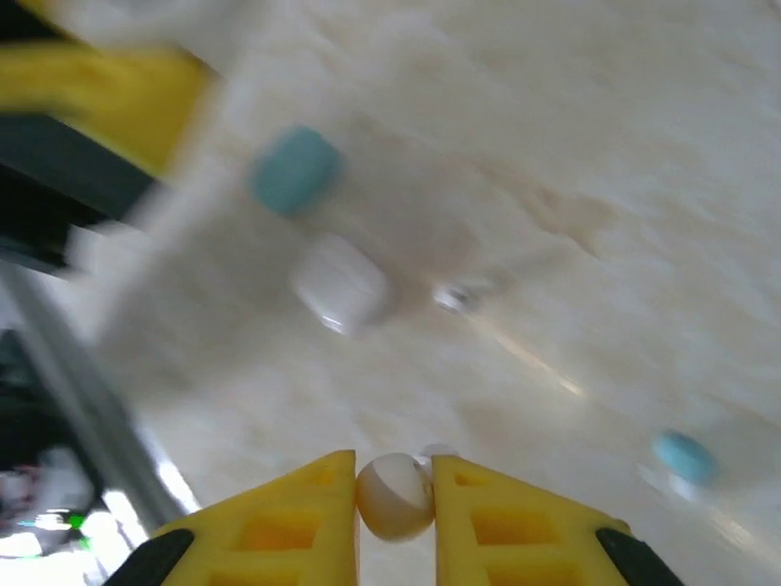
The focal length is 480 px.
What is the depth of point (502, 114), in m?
0.276
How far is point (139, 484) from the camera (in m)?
0.331
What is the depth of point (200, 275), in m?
0.346
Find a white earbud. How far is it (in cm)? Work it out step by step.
Pixel: (393, 498)
Edges: (402, 453), (418, 534)
Size in pixels = √((418 − 402)² + (534 − 453)²) = 83 px
Actual size ≈ 1.4 cm
Distance = focal length × actual size ÷ size in pixels = 480 × 1.4 ÷ 83 = 8.1 cm
